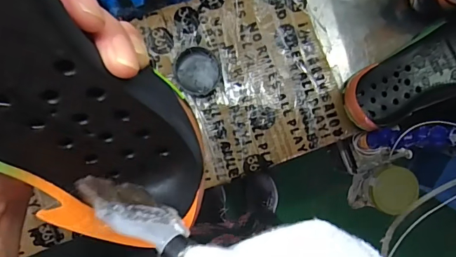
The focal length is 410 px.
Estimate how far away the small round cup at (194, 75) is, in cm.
54.1
